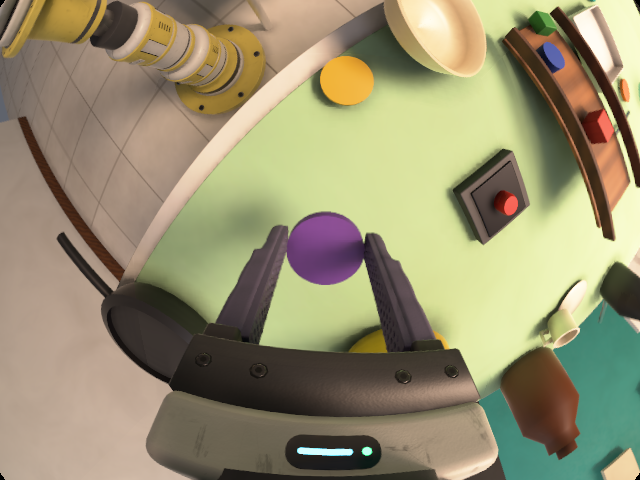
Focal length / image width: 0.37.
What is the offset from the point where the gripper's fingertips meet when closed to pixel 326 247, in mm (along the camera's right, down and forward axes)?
(0, 5, -7)

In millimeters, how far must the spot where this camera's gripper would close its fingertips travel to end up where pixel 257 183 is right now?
139

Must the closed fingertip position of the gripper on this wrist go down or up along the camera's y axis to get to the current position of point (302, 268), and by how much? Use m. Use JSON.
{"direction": "down", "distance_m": 0.020}

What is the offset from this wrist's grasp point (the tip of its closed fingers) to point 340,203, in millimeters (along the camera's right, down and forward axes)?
(19, -42, 105)

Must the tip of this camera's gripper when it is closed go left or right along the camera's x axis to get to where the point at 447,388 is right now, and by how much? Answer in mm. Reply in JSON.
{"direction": "right", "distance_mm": 29}

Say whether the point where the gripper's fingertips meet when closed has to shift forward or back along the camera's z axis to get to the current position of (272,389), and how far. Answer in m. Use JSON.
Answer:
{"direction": "back", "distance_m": 0.121}

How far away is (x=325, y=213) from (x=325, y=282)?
52mm

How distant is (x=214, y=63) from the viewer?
0.582 metres

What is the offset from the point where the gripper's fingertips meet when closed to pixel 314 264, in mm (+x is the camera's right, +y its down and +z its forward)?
(-8, 17, -1)

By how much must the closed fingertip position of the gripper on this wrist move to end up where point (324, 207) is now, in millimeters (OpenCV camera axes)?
(1, -38, 108)

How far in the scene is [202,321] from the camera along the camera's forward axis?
13.65 inches

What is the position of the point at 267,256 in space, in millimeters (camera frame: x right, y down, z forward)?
(-27, 9, 122)

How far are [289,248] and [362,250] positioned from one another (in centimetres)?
5.0

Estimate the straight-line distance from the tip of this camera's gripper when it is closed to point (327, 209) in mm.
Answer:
115

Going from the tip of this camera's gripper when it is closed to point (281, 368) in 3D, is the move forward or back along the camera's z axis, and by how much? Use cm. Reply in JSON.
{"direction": "back", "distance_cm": 11.5}

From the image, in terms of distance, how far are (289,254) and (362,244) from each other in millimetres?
51

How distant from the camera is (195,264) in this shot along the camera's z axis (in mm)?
316

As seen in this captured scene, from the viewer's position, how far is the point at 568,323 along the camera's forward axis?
0.305m

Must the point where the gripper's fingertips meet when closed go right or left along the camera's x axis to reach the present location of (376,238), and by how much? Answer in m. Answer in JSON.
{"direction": "right", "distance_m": 0.033}

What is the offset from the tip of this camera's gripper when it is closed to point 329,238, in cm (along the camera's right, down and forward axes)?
(0.2, -0.1, -1.0)
